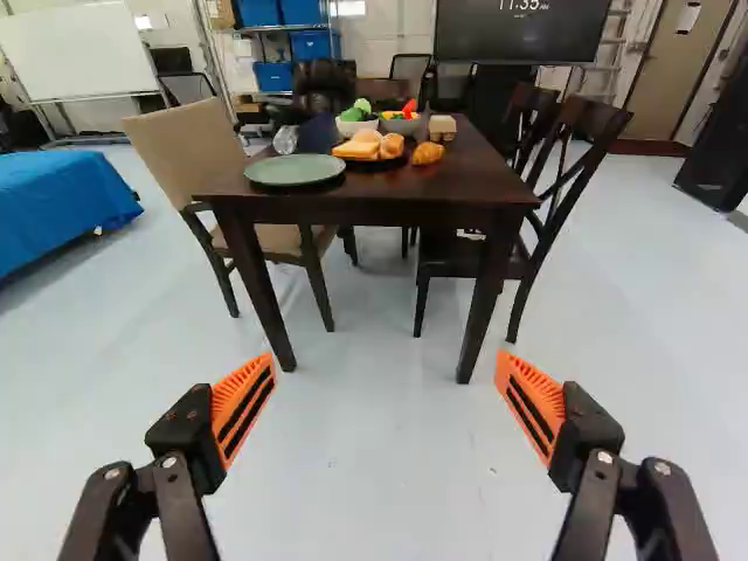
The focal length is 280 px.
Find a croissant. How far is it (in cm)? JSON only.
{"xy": [428, 153], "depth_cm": 76.9}
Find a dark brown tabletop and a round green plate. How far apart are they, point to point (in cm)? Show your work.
Dark brown tabletop: at (473, 174), depth ≈ 71.3 cm
Round green plate: at (295, 170), depth ≈ 72.4 cm
Difference across the image ≈ 46.2 cm
Depth difference = 72.4 - 71.3 = 1.1 cm
Total distance = √(difference across the image² + depth difference²) = √(46.2² + 1.1²) = 46.2 cm
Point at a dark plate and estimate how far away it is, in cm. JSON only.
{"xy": [388, 165], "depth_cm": 77.7}
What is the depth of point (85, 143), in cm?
408.1
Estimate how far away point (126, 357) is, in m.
1.14
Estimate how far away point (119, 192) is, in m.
1.86
